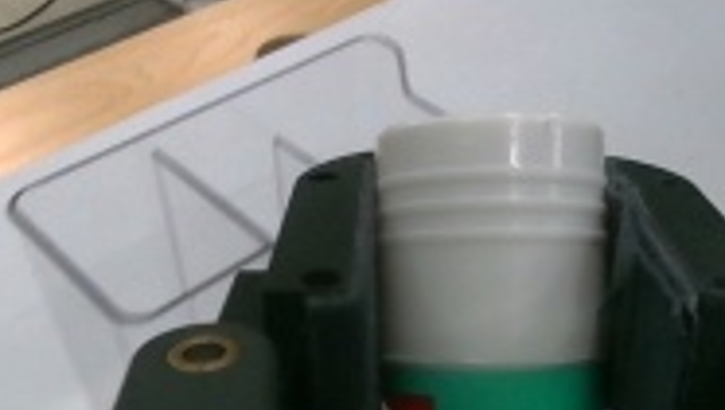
Does the camera see the spot at pixel (711,138) at a greater distance than the spot at pixel (567,376)? Return a boolean.
true
depth of the spot at pixel (387,212)
(in m) Just the number.
0.10
Say the depth of the spot at pixel (723,80). (in m) Just the number.
0.46
What distance is the spot at pixel (309,337) from the camera at? (in m) Just the number.
0.08
Range to the spot at pixel (9,60)? (in m) Just the number.
1.73
